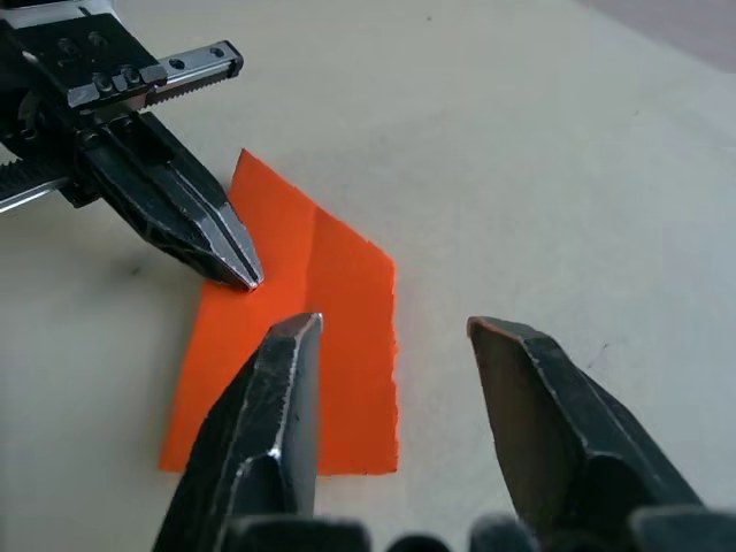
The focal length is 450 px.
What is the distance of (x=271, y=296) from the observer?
16.4cm

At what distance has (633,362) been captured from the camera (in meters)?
0.162

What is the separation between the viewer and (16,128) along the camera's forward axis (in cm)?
14.2

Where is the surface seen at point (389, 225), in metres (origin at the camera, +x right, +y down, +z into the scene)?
(0.009, -0.021, 0.203)

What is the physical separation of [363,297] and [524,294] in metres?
0.065

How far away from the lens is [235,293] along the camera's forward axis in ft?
0.533

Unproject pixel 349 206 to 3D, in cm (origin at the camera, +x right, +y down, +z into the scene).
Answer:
(-1.0, -3.1, 21.1)

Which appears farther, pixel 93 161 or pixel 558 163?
pixel 558 163

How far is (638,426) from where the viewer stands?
6.3 centimetres

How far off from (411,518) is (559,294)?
103 millimetres

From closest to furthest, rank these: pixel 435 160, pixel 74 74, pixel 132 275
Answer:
1. pixel 74 74
2. pixel 132 275
3. pixel 435 160

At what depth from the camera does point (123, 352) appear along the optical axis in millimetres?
166

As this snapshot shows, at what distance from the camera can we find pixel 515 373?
0.078m

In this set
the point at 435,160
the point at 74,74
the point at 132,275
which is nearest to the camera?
the point at 74,74

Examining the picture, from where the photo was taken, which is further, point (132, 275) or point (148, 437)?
point (132, 275)

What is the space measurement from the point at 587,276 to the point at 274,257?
5.04 inches

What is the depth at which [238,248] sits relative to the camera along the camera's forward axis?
158 mm

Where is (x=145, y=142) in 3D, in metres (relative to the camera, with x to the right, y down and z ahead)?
(-0.081, -0.047, 0.159)

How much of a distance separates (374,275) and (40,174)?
4.60 inches

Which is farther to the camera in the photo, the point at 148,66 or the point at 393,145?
the point at 393,145

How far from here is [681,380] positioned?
0.158 m

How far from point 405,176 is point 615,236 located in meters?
0.100

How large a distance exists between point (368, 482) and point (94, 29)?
16.8 centimetres
